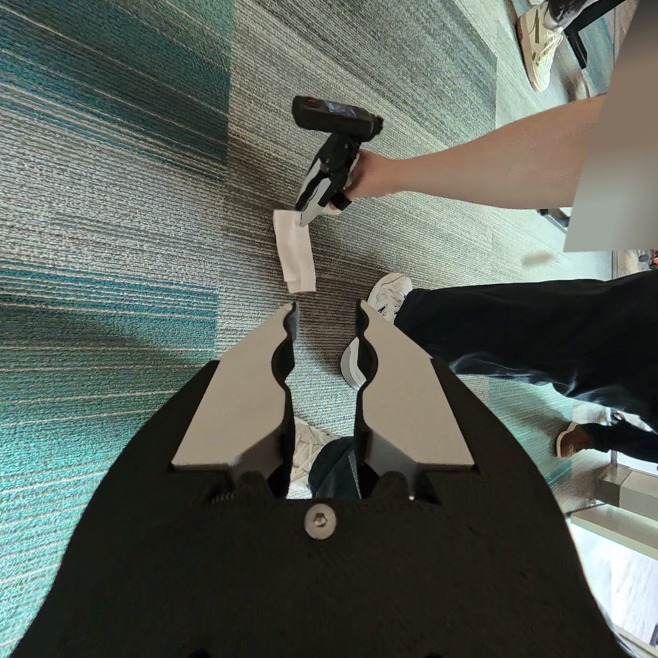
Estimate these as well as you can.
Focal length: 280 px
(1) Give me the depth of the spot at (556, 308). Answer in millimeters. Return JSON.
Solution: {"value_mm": 383}
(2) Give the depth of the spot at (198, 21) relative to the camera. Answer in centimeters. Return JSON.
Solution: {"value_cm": 43.5}
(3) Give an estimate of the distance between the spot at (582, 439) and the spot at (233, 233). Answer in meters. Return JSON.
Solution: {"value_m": 1.771}
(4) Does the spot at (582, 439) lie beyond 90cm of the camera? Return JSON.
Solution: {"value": true}
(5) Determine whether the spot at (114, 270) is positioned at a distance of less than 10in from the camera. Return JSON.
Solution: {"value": false}
